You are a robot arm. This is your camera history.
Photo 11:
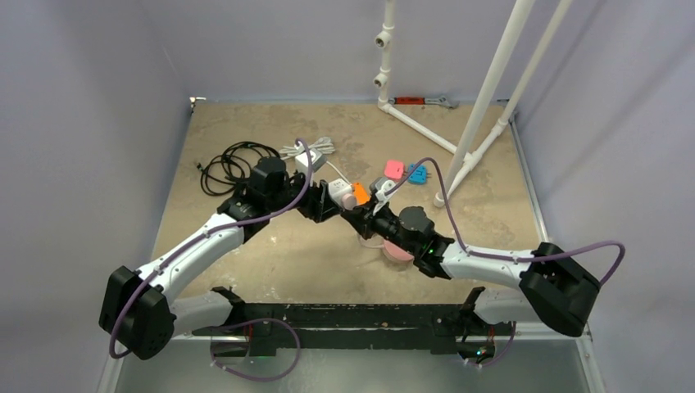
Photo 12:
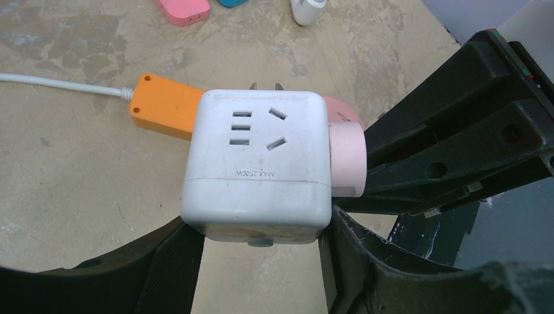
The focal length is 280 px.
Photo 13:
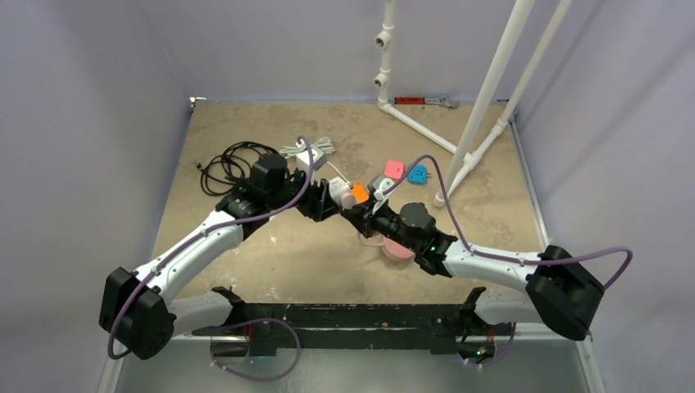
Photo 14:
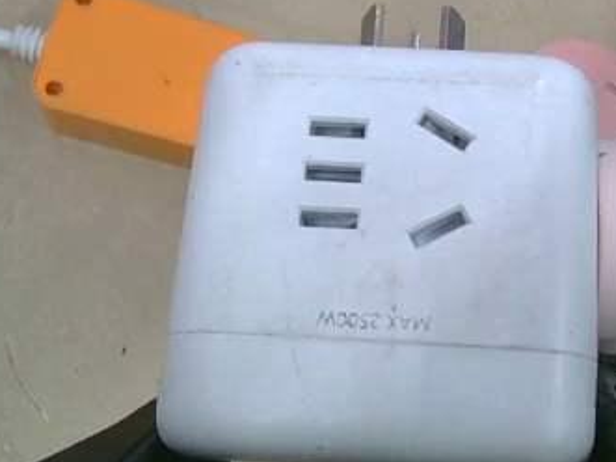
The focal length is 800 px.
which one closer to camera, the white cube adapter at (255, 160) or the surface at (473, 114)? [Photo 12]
the white cube adapter at (255, 160)

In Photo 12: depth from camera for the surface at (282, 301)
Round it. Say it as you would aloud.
thirty-one centimetres

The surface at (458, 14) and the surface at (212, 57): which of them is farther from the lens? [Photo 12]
the surface at (458, 14)

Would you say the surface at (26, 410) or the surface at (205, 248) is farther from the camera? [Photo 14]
the surface at (26, 410)

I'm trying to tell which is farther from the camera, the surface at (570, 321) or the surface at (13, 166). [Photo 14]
the surface at (13, 166)

